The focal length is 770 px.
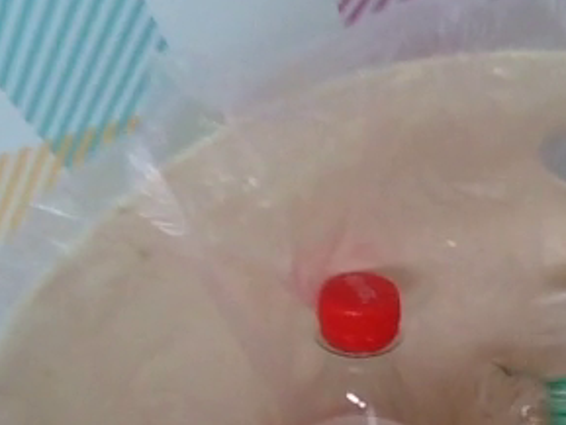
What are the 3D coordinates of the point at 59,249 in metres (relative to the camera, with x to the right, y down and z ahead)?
(-0.057, 0.010, 0.209)

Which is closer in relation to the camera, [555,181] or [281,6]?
[555,181]

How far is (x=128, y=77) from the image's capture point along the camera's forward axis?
42.2 centimetres

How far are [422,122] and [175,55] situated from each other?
217mm

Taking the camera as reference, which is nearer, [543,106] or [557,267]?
[543,106]

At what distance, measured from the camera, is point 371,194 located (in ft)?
0.805

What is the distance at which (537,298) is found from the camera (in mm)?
282

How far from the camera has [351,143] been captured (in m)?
0.230

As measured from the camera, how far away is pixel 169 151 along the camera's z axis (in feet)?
0.717

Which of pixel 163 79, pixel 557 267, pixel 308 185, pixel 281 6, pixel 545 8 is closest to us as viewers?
pixel 545 8

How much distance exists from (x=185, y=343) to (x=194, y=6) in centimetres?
20.3

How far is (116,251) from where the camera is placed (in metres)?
0.215

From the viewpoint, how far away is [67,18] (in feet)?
1.284

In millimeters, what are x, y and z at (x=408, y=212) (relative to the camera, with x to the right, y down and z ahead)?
(42, 0, 254)

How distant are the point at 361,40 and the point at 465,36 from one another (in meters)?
0.030

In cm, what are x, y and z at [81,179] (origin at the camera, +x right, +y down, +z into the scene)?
(-5.4, -0.8, 22.1)

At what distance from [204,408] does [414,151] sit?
0.113 metres

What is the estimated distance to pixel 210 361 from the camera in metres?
0.258

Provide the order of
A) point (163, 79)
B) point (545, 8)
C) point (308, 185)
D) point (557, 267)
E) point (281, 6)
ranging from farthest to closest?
point (163, 79) → point (281, 6) → point (557, 267) → point (308, 185) → point (545, 8)

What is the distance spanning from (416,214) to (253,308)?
62mm

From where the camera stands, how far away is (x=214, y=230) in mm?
229

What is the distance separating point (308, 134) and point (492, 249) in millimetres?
88
